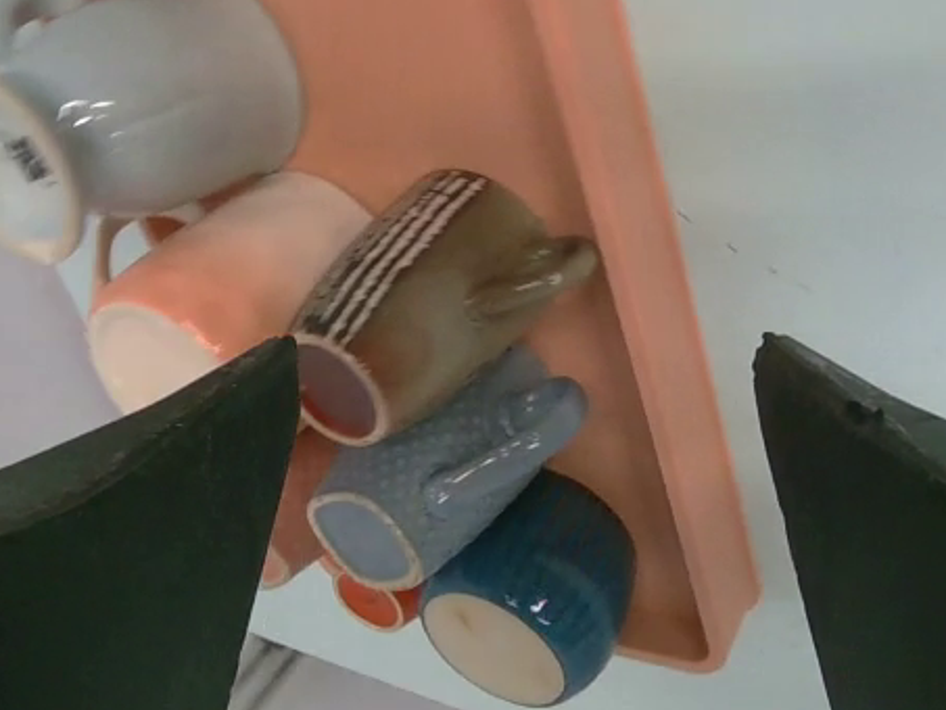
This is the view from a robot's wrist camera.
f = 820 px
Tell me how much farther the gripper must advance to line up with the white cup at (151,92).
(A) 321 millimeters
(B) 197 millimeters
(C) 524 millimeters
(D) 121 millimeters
D
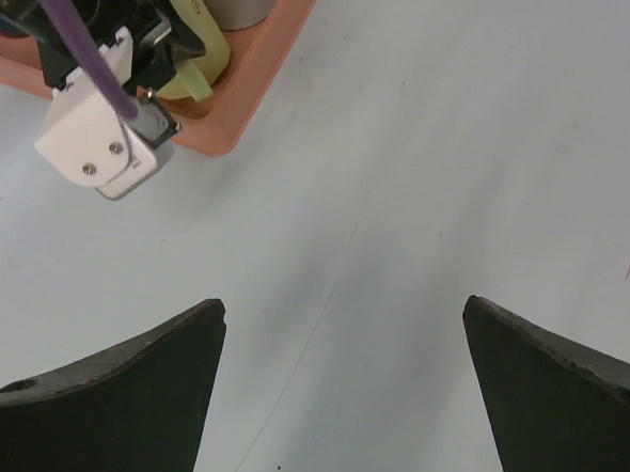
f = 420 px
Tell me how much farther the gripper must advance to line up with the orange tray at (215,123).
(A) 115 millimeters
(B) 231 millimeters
B
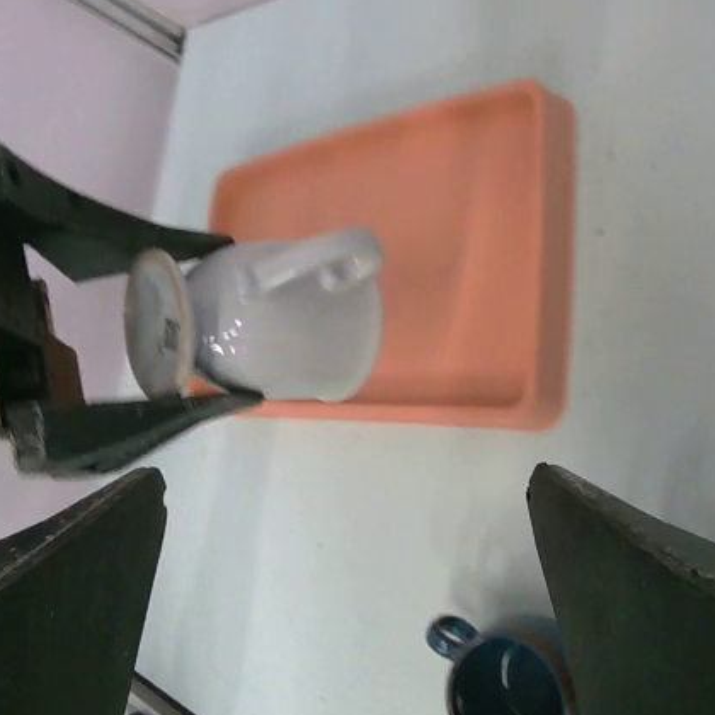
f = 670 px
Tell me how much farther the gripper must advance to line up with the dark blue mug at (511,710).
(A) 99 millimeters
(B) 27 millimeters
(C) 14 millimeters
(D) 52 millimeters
B
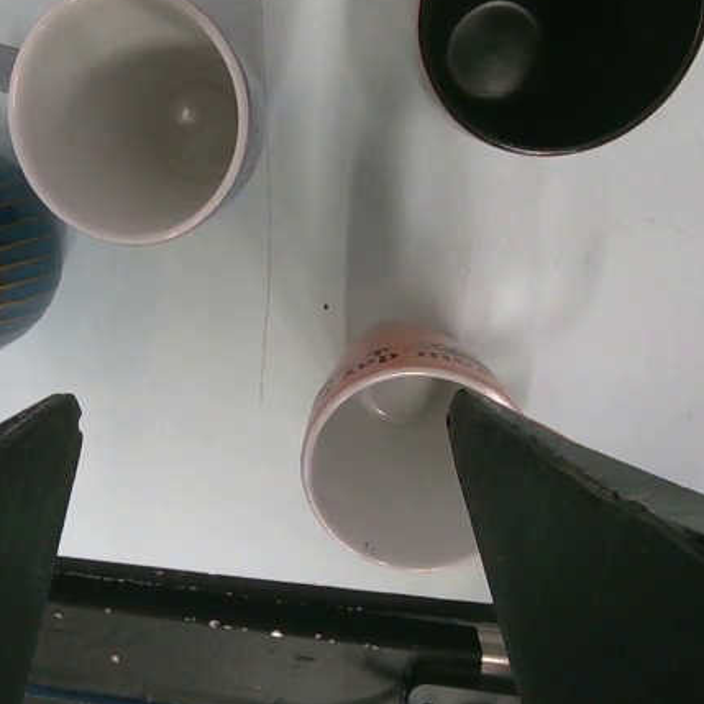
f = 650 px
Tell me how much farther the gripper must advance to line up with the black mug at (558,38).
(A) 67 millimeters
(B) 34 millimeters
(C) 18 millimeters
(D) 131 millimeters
D
